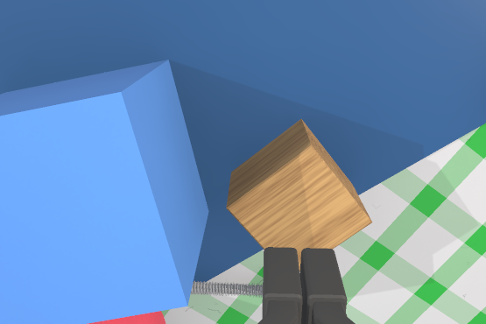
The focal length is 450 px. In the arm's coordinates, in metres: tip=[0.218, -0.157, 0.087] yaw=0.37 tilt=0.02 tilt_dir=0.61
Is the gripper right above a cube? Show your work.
Cube: pixel (295, 195)
Where the gripper would land: (290, 227)
Offset right in the image: about 0.001 m
Offset up in the image: about 0.011 m
Image right, in the arm's axes = (cos(yaw), sin(yaw)) = (cos(0.37), sin(0.37)) = (0.932, 0.362)
Image up, in the arm's axes = (-sin(yaw), cos(yaw)) = (-0.362, 0.932)
Move = offset right * image right + offset up * image up = 0.001 * (0.932, 0.362) + 0.011 * (-0.362, 0.932) = (-0.003, 0.011) m
Goal = tip + move = (0.218, -0.157) + (-0.003, 0.011) = (0.215, -0.146) m
Distance to move = sqrt((-0.003)^2 + 0.011^2) = 0.011 m
Lined up (within 0.02 m)? 0.011 < 0.02, so yes
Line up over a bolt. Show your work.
Bolt: pixel (226, 288)
Where the gripper would land: (290, 227)
Offset right in the image: about -0.023 m
Offset up in the image: about -0.044 m
Image right, in the arm's axes = (cos(yaw), sin(yaw)) = (cos(0.37), sin(0.37)) = (0.932, 0.362)
Image up, in the arm's axes = (-sin(yaw), cos(yaw)) = (-0.362, 0.932)
Move = offset right * image right + offset up * image up = -0.023 * (0.932, 0.362) + (-0.044) * (-0.362, 0.932) = (-0.006, -0.049) m
Goal = tip + move = (0.218, -0.157) + (-0.006, -0.049) = (0.212, -0.206) m
Distance to move = sqrt((-0.006)^2 + (-0.049)^2) = 0.049 m
Lined up already (within 0.02 m)? 0.049 >= 0.02, so no
